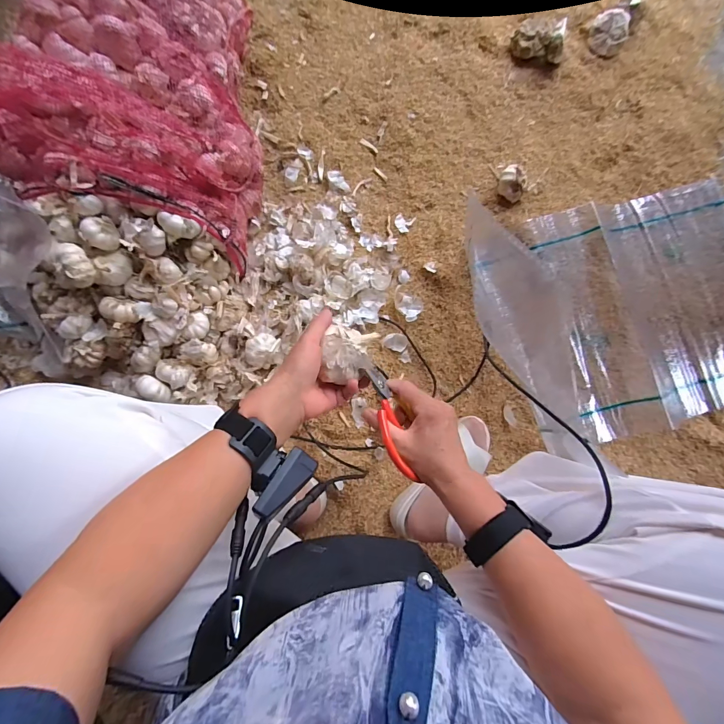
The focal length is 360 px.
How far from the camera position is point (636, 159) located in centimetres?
76.4

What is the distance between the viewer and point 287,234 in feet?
2.33

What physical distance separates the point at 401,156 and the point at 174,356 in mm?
603

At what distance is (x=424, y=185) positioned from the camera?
754 mm

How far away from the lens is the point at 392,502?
693 mm

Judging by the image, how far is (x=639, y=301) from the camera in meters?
0.73

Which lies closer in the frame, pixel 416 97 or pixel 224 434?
pixel 224 434

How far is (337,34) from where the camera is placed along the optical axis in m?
0.77

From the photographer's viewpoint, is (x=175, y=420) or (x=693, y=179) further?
(x=693, y=179)

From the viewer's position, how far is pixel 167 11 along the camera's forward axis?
1.886 ft

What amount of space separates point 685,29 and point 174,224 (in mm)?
1125

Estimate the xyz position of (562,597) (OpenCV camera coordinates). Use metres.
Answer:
(0.169, 0.198, 0.313)

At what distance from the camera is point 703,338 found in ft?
2.42

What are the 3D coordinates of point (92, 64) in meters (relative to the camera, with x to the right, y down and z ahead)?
(-0.419, -0.462, 0.553)

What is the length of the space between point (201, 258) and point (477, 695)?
2.127ft

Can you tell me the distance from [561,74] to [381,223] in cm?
49.6

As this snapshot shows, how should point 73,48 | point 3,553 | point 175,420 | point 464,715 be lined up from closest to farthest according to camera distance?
point 464,715, point 3,553, point 175,420, point 73,48

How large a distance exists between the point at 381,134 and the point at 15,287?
2.283 feet

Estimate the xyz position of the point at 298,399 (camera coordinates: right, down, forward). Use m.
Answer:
(-0.066, 0.038, 0.375)

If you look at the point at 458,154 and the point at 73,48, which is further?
the point at 458,154

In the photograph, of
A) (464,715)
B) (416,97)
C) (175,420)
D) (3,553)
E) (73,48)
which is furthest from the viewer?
(416,97)

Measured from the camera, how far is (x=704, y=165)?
77.1 centimetres

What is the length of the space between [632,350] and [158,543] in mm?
825
